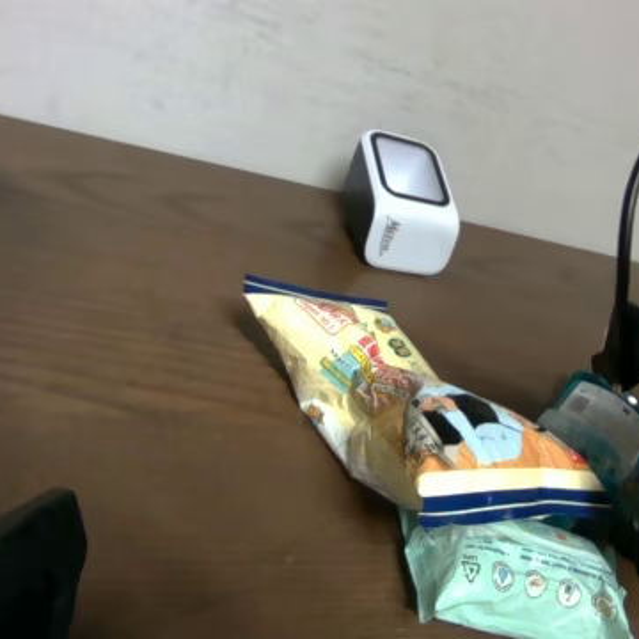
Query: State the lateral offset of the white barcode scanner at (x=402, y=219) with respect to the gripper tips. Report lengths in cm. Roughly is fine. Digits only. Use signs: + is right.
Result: 4
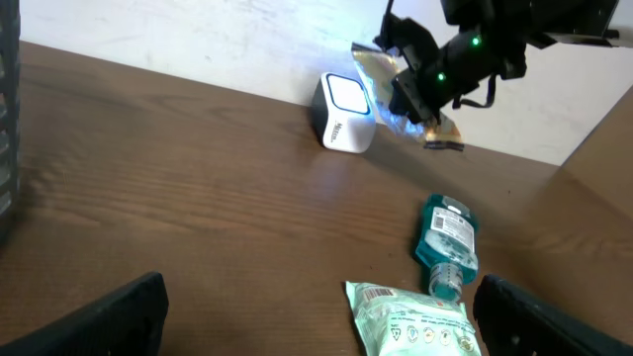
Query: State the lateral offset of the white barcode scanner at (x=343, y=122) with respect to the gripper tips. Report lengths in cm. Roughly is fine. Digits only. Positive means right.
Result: 4
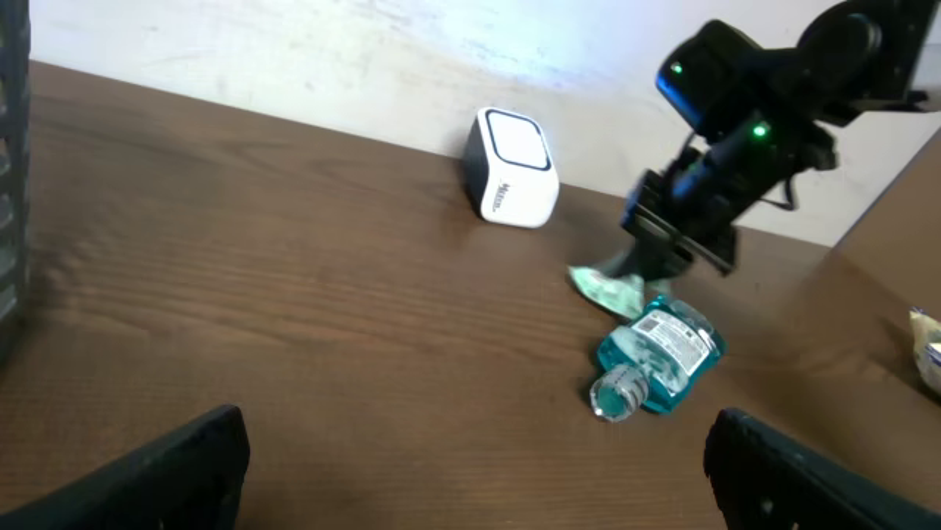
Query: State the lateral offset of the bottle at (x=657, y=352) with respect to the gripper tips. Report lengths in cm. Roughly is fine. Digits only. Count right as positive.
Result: 14
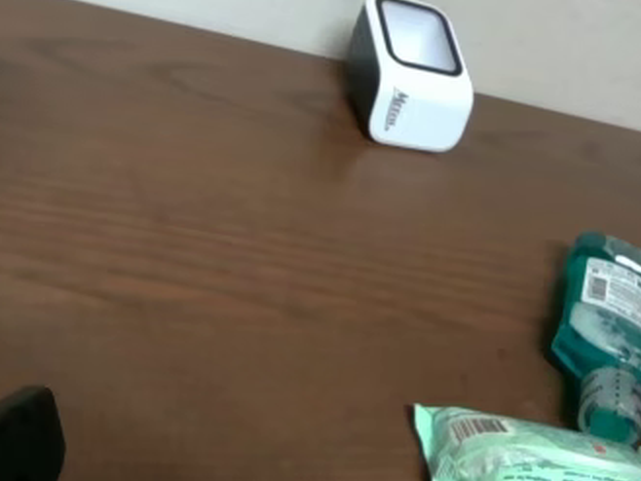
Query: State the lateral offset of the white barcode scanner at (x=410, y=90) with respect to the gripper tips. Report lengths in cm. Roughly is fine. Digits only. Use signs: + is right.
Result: 4
